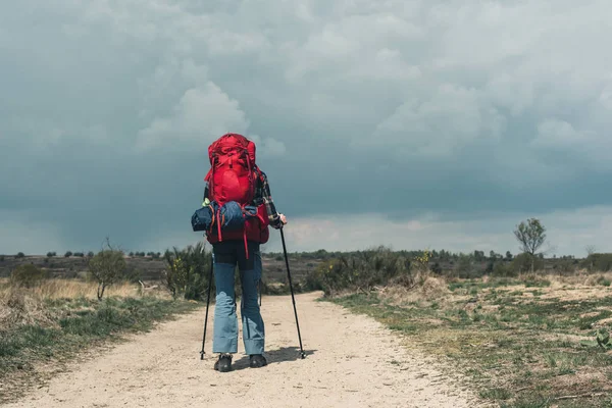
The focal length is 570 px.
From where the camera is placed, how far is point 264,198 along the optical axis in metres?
7.04

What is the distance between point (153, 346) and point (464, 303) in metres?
10.1

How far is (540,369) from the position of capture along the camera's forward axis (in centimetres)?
554

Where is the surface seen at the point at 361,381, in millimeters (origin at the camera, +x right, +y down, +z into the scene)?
(579, 1854, 5980)

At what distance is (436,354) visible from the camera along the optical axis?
7.11 meters

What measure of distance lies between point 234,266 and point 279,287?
33892 millimetres

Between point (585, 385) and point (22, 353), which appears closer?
point (585, 385)

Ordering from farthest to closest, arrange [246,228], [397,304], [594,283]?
[594,283] → [397,304] → [246,228]

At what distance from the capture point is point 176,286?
23.6 meters

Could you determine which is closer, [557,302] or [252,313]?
[252,313]

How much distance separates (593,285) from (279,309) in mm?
11577

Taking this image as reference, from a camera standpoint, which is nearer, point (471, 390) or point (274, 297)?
point (471, 390)

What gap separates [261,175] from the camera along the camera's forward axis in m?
7.06

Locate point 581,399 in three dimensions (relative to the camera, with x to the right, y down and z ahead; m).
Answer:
(2.10, 1.48, 4.36)

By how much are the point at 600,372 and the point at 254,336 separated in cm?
379

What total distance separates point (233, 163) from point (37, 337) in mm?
4375

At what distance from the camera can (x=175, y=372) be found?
274 inches

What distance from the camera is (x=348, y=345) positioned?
864 centimetres

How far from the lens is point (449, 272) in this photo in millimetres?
37844

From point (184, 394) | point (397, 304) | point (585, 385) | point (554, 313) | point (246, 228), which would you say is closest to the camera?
point (585, 385)

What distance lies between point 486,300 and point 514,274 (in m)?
26.4

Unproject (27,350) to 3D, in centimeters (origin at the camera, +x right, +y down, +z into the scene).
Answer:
(-379, 199, 779)

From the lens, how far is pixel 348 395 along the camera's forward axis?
17.9 feet
